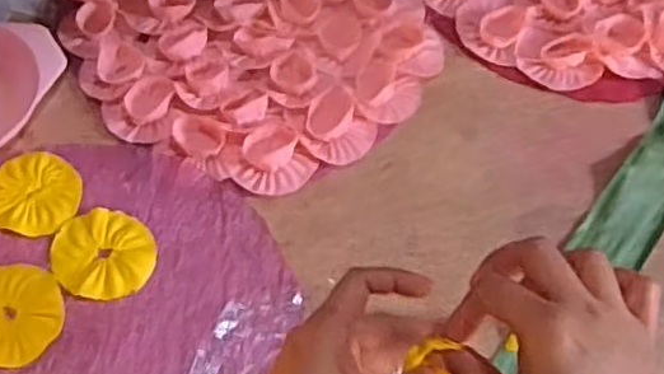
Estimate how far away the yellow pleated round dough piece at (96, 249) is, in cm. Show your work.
Opposite edges: (48, 254), (157, 254)
Actual size ≈ 8.5 cm
Size in the image = 157 - 48 = 109 px
Focal length ≈ 790 px
Depth = focal length * actual size / size in the image = 790 * 8.5 / 109 = 61.6 cm
